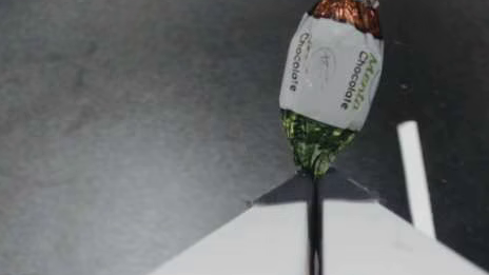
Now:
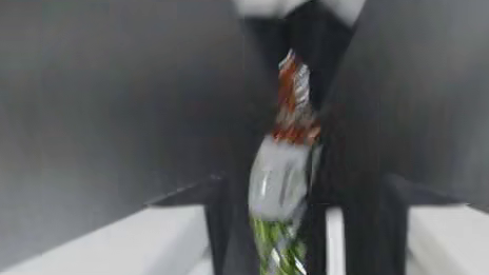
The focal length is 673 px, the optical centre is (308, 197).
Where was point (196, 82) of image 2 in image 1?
[244, 20]
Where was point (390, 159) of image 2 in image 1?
[467, 61]
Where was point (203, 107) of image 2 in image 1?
[257, 46]
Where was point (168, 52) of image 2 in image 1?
out of view
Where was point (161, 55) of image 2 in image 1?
out of view
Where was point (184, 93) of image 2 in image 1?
[235, 34]
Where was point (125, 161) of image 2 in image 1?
[190, 120]
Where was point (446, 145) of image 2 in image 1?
out of view
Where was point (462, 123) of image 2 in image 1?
out of view
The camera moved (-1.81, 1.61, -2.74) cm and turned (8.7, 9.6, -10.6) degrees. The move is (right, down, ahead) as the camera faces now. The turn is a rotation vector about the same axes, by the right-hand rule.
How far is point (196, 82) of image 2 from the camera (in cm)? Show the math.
Same point in image 1: (244, 20)
Lens distortion: small
With the camera's turn undone = (244, 20) rotated by (-8.7, -9.6, 10.6) degrees = (156, 103)
Shift in x = 156 - 196 = -40 px
Pixels from centre = 156 - 308 = -152 px
Depth = (focal length * move right - pixels from centre * move ahead) / shift = (673 * (-1.81) - (-152) * (-2.74)) / (-40) = (-1218.13 - 416.48) / (-40) = -1634.61 / (-40) = 40.9 cm
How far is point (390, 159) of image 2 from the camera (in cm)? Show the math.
Same point in image 1: (467, 61)
Lens distortion: small
With the camera's turn undone = (467, 61) rotated by (-8.7, -9.6, 10.6) degrees = (362, 187)
Shift in x = 362 - 390 = -28 px
Pixels from centre = 362 - 308 = 54 px
Depth = (focal length * move right - pixels from centre * move ahead) / shift = (673 * (-1.81) - 54 * (-2.74)) / (-28) = (-1218.13 - (-147.96)) / (-28) = -1070.17 / (-28) = 38.2 cm
